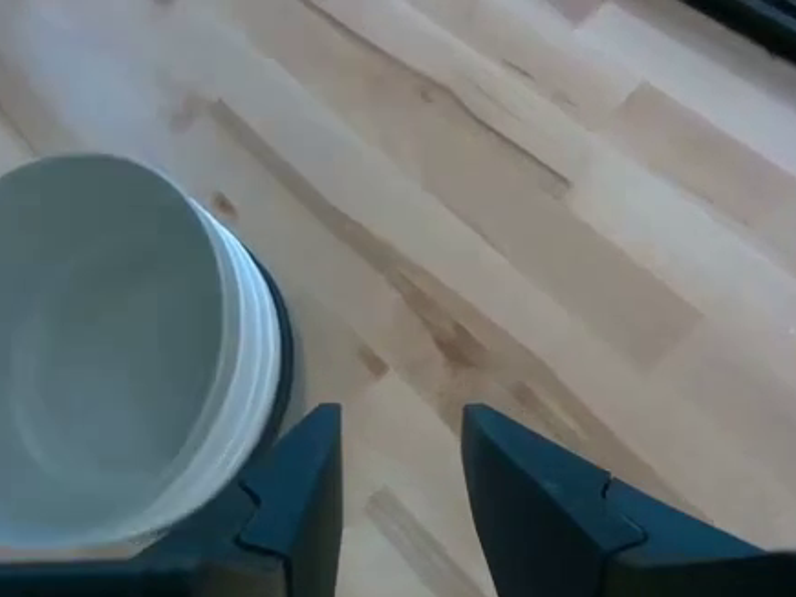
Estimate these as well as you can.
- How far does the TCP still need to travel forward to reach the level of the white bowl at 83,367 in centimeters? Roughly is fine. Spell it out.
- Eighteen centimetres.
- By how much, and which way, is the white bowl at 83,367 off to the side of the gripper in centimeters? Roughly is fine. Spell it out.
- Left: fifteen centimetres.
